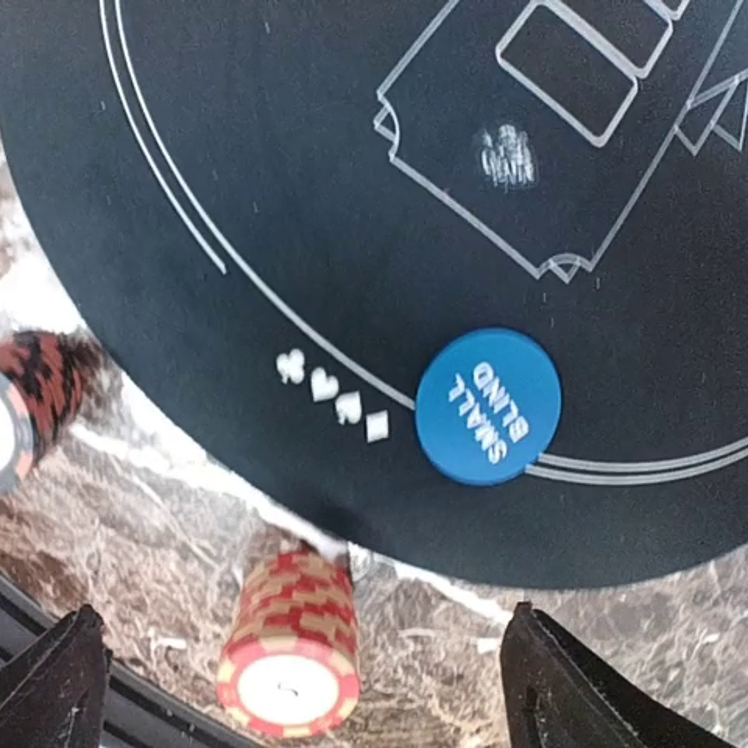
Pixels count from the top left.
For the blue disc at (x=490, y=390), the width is 0.049 m.
